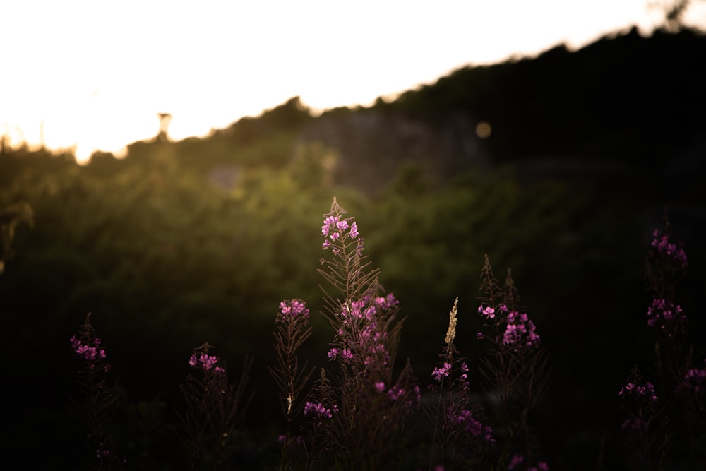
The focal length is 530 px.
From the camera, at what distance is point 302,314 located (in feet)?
9.75

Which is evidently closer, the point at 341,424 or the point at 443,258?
the point at 341,424

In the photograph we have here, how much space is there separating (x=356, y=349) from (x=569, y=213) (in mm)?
9285

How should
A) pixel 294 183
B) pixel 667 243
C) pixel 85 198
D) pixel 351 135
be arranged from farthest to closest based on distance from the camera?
pixel 351 135 > pixel 294 183 > pixel 85 198 > pixel 667 243

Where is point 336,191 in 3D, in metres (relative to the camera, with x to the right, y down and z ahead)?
(-0.41, -1.11, 13.20)

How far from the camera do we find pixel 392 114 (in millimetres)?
24938

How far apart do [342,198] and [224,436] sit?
987 cm

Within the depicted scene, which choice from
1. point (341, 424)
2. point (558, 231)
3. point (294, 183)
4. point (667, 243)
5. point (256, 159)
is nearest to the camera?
point (341, 424)

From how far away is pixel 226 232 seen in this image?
832 cm

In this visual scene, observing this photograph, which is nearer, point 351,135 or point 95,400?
point 95,400

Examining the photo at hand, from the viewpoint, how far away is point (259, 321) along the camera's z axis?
745 centimetres

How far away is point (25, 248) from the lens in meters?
6.65

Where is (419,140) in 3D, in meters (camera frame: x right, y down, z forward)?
(3.03, -4.37, 24.23)

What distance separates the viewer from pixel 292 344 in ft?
9.21

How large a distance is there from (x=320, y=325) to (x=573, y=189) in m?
10.5

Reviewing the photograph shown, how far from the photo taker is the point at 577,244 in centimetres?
937

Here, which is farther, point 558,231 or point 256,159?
point 256,159

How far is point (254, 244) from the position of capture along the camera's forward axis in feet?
27.3

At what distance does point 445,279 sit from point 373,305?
19.4 feet

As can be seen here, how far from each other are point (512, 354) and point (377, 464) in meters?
1.01

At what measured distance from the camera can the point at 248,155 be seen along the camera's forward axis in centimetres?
3000

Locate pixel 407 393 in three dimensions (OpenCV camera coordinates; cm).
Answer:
(27, 79, 265)

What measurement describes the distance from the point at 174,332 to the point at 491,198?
780cm
